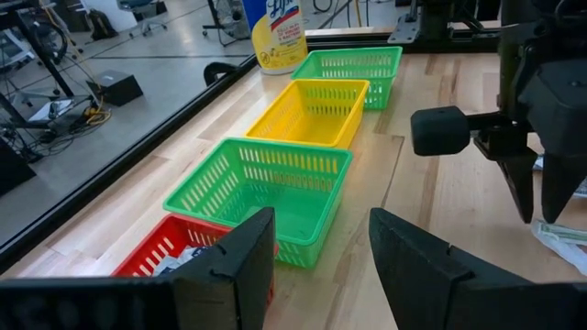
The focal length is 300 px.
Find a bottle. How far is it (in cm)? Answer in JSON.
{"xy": [273, 15], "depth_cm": 53.2}
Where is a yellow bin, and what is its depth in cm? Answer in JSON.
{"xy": [313, 115], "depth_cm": 44.6}
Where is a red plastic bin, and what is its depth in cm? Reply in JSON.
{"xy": [180, 232], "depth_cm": 26.2}
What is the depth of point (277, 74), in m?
0.605
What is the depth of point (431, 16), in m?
0.534
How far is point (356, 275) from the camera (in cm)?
24.7
